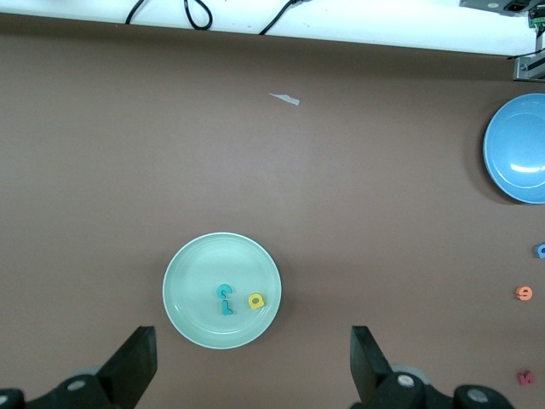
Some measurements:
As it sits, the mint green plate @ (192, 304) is 2.0 cm tall.
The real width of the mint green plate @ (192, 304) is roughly 19.8 cm.
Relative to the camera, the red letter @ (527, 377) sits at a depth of 60.5 cm.
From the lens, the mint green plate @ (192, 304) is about 57.2 cm away.
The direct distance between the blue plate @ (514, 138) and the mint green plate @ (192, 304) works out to 64.9 cm.
